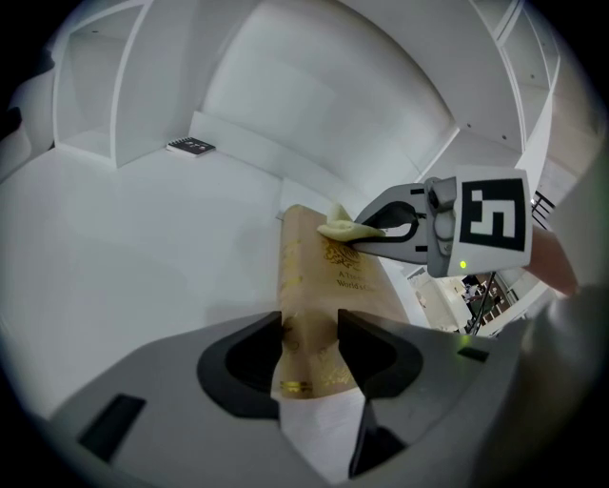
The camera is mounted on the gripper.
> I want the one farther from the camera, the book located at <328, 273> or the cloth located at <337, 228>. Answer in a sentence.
The cloth lies farther out.
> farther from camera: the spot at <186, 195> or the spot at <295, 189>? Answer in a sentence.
The spot at <295, 189> is the farther one.
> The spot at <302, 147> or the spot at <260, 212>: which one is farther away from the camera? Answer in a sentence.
I'd go with the spot at <302, 147>.
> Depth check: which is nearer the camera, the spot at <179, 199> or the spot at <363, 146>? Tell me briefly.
Looks like the spot at <179, 199>.
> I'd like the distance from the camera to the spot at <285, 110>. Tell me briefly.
11.1 inches from the camera.
